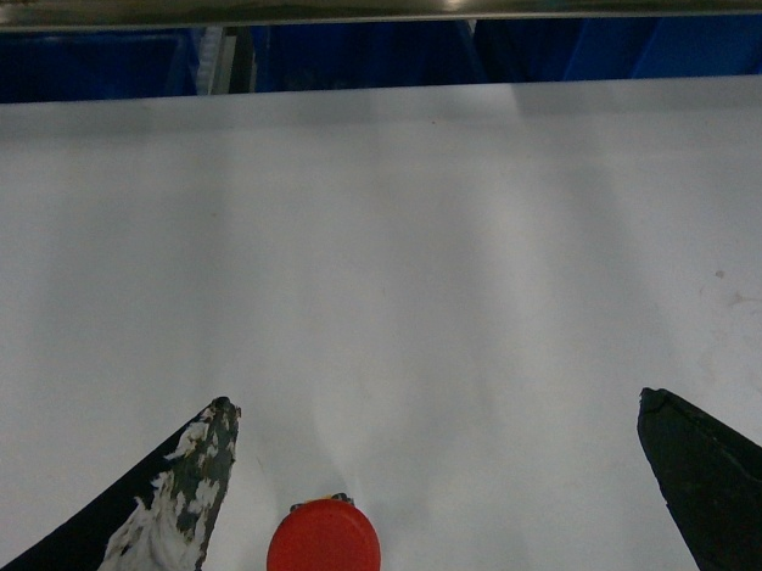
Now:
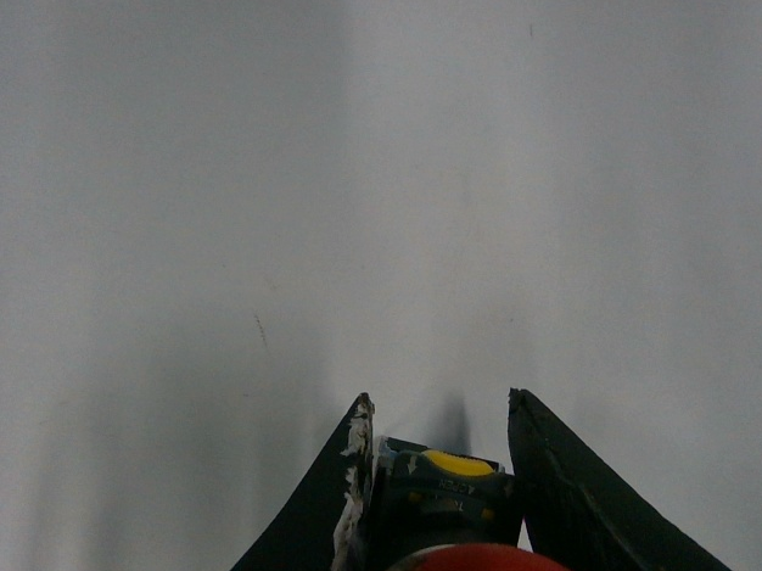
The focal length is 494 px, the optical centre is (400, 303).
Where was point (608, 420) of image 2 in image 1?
[448, 493]
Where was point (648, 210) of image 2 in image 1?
[458, 380]
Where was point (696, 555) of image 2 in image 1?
on the gripper
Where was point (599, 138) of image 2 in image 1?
[429, 346]
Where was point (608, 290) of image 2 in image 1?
[441, 425]
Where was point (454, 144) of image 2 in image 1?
[355, 360]
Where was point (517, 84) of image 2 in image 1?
[385, 324]
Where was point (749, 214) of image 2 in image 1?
[510, 375]
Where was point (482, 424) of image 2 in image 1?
[383, 505]
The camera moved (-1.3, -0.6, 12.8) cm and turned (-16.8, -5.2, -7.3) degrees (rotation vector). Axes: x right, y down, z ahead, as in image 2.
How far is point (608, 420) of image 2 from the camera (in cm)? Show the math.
Match in image 1: (448, 493)
Lens distortion: small
Corrected for the turn = (448, 493) rotated by (16.8, 5.2, 7.3) degrees = (475, 348)
Shift in x = 475 − 608 = -133 px
Pixels from centre = 475 − 400 = 75 px
Depth = (focal length × move right − pixels from centre × move ahead) / shift = (494 × (-1.3) − 75 × 12.8) / (-133) = (-642.2 − 960) / (-133) = -1602.2 / (-133) = 12.0 cm
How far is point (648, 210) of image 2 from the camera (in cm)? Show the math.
Match in image 1: (458, 380)
Lens distortion: small
Corrected for the turn = (458, 380) rotated by (16.8, 5.2, 7.3) degrees = (503, 244)
Shift in x = 503 − 648 = -145 px
Pixels from centre = 503 − 400 = 103 px
Depth = (focal length × move right − pixels from centre × move ahead) / shift = (494 × (-1.3) − 103 × 12.8) / (-145) = (-642.2 − 1318.4) / (-145) = -1960.6 / (-145) = 13.5 cm
